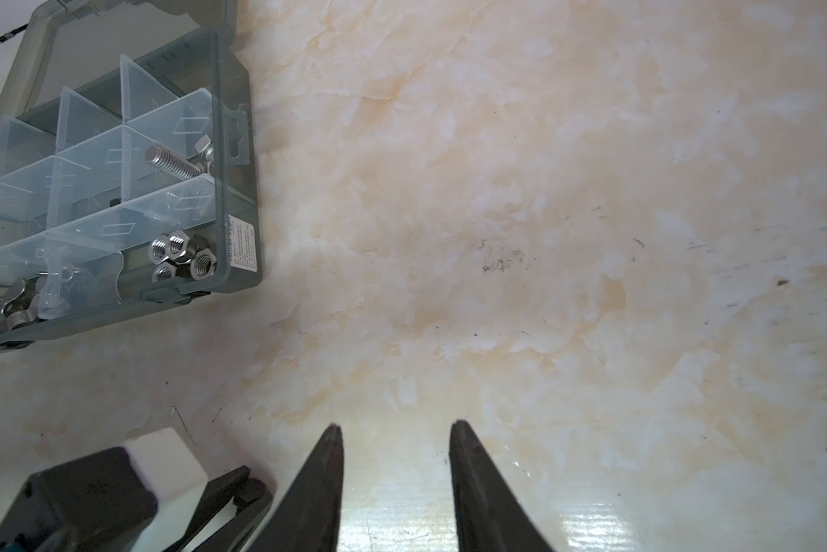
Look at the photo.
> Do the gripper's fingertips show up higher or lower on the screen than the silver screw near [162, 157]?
lower
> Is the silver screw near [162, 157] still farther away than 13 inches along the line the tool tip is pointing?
no
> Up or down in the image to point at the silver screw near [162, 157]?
up
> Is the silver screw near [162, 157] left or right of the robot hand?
left
